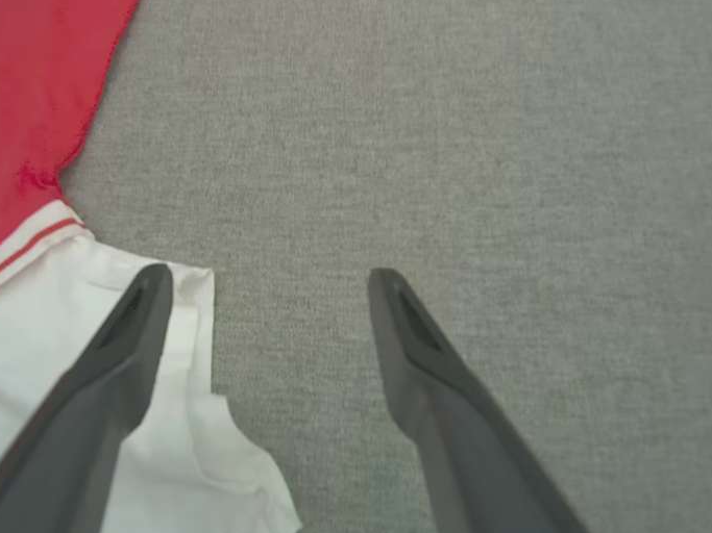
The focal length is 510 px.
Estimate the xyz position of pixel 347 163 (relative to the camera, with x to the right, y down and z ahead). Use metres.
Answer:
(-0.003, -0.037, 0.184)

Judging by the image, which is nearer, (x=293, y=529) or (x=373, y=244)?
(x=293, y=529)

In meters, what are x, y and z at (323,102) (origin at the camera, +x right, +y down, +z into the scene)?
(-0.012, -0.063, 0.195)

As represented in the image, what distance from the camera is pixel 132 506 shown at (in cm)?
13.8

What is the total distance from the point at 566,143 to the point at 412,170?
54 mm

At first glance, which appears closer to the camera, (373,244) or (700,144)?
(373,244)

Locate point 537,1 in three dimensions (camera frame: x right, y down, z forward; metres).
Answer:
(0.074, -0.110, 0.222)

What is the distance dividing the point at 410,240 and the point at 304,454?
0.07 m

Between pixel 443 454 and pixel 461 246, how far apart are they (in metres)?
0.10

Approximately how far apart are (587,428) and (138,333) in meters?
0.13

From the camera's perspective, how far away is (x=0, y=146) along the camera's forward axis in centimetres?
18.2

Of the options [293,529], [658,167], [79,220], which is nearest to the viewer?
[293,529]

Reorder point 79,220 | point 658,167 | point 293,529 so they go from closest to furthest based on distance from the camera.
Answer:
point 293,529 → point 79,220 → point 658,167

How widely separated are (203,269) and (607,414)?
0.12m

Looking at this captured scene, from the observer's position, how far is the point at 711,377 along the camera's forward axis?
6.44 inches

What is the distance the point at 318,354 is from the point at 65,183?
0.12 m

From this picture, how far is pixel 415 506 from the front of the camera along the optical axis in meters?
0.14

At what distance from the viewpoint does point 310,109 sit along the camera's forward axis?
0.635ft

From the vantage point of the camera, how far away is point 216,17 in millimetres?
216

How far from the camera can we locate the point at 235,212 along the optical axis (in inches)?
6.83

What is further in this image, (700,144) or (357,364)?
(700,144)

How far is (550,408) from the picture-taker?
15.8 centimetres

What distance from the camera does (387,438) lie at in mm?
151
